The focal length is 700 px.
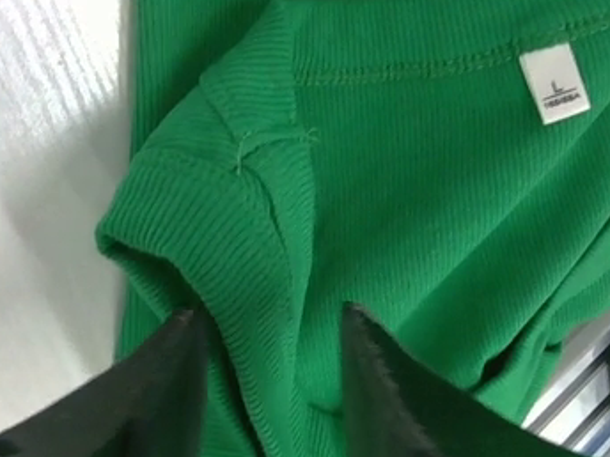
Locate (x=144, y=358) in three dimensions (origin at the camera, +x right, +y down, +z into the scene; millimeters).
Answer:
(-26, 21, 109)

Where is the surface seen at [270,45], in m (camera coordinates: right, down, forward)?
(-0.008, -0.040, 0.151)

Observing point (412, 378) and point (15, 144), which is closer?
point (412, 378)

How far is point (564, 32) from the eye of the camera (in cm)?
16.9

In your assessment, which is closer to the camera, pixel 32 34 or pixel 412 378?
pixel 412 378

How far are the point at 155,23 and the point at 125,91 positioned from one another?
1.7cm

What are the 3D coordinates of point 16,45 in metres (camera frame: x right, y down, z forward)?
(-0.062, -0.040, 0.146)

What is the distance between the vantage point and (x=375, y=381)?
10.2cm

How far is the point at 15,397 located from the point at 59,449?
0.338ft

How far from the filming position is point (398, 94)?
17.7cm

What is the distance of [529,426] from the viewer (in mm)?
322

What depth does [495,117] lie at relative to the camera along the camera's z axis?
18.0 centimetres

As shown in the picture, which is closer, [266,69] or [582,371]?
[266,69]

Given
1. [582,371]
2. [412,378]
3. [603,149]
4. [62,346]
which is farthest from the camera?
[582,371]

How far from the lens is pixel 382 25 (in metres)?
0.170

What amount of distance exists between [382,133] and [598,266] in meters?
0.092

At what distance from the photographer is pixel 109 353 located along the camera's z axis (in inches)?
7.00

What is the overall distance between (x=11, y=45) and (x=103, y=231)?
0.046 meters

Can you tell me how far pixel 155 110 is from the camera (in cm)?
16.6

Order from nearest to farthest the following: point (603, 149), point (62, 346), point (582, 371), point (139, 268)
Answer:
point (139, 268) < point (62, 346) < point (603, 149) < point (582, 371)

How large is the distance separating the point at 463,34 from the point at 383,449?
12.1 cm

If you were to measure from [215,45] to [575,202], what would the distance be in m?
0.113

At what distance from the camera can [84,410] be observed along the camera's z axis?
87 millimetres
